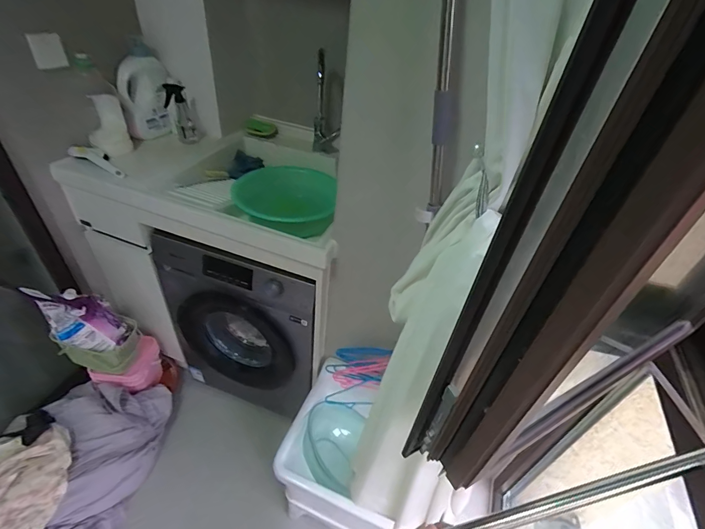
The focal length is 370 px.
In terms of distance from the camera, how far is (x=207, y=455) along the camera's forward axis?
1.393m

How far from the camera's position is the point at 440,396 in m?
0.391

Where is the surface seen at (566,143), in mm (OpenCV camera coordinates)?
(126, -71, 215)

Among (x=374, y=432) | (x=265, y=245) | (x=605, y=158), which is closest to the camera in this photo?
(x=605, y=158)

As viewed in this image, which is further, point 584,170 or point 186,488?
point 186,488

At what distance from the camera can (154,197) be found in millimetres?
1049

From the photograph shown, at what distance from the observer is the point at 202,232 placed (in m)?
1.064

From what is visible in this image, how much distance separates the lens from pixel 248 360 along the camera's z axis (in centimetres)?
136.3

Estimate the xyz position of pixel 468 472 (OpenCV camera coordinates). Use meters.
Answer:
(0.130, 0.232, 0.409)

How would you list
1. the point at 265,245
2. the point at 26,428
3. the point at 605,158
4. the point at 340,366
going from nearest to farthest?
the point at 605,158 < the point at 265,245 < the point at 340,366 < the point at 26,428

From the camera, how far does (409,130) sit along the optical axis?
0.911m

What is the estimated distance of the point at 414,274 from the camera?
0.526m

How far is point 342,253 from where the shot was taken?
122.2cm

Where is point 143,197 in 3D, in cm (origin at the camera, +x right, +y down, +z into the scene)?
(-60.2, -19.2, 105.7)

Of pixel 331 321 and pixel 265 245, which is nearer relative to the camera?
pixel 265 245

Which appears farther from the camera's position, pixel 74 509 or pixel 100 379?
pixel 100 379

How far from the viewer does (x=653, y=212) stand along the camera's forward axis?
7.50 inches

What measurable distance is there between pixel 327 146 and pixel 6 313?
1.461 metres

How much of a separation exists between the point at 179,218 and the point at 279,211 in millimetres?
315

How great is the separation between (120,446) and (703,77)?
1.591 meters

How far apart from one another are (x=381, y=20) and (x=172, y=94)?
71.6 centimetres

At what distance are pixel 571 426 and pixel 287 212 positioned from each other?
3.373ft

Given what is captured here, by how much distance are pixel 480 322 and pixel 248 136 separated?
1196mm
